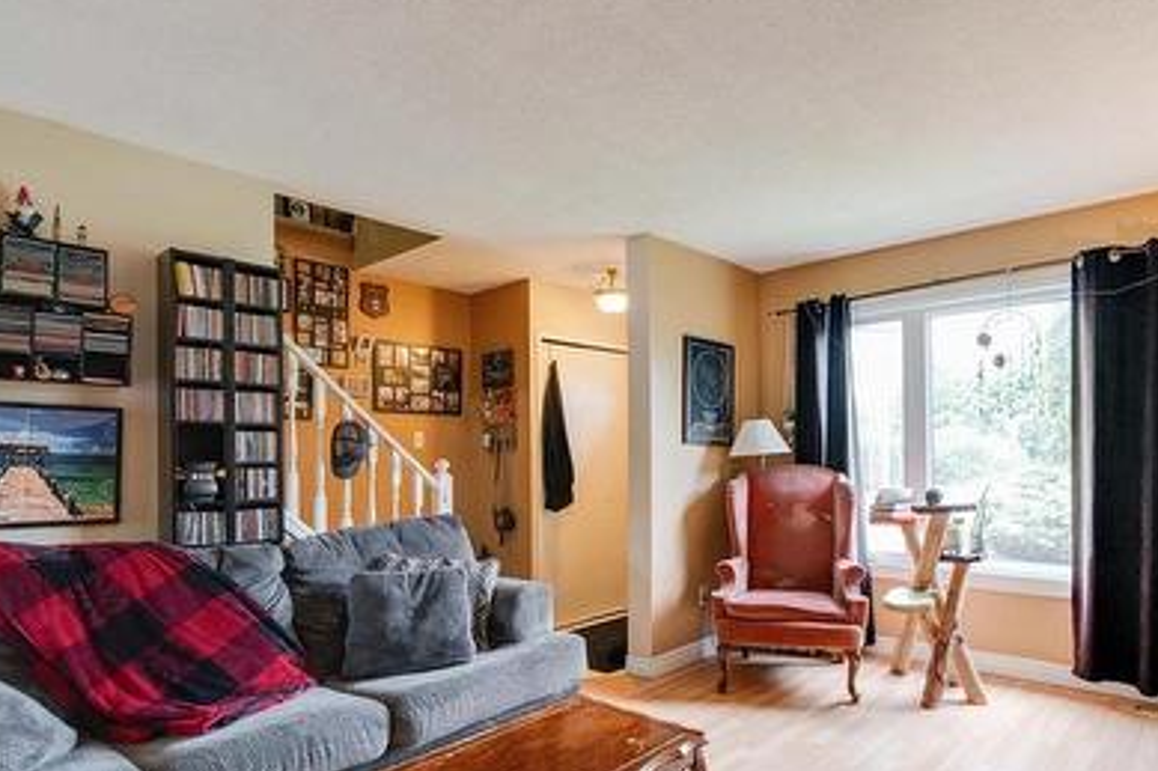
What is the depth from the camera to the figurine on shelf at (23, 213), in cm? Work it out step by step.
Edge pixels: (25, 184), (25, 236)
Physical size across the line of sight: about 17.2 cm
Size in pixels = 236 - 184 = 52 px
Focal length: about 680 px
Depth = focal length * physical size / size in pixels = 680 * 17.2 / 52 = 224.9 cm
